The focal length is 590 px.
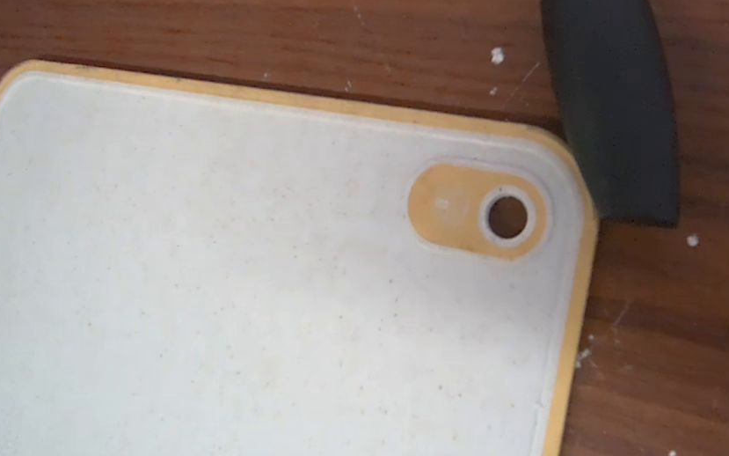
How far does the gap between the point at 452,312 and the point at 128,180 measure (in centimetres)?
13.7

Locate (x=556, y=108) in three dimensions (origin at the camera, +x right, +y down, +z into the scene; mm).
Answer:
(59, -34, 181)

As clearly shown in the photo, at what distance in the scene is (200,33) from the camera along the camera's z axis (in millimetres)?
232

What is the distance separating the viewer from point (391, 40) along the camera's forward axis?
0.666 feet

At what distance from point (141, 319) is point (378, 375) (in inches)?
3.80

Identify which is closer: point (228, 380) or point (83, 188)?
point (228, 380)

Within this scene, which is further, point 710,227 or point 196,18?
point 196,18

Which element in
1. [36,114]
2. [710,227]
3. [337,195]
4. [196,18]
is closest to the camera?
[710,227]

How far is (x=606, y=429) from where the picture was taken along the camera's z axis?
0.168 metres

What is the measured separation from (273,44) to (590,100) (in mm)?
115

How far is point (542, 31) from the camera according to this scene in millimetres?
185

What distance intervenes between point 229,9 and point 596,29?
135 millimetres

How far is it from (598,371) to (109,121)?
200 mm

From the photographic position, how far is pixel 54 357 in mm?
240

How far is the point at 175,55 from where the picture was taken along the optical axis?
23.6cm

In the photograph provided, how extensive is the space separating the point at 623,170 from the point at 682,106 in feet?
0.087

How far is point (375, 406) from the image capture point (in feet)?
0.626

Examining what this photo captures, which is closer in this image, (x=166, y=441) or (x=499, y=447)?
(x=499, y=447)

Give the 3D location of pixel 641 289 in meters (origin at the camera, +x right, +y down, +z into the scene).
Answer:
(0.079, 0.016, 0.168)

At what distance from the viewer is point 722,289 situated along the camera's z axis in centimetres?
16.0

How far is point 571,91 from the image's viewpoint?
0.170 metres

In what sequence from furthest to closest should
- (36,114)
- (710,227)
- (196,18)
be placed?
(36,114) → (196,18) → (710,227)

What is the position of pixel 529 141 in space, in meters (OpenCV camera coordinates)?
(0.051, -0.025, 0.180)
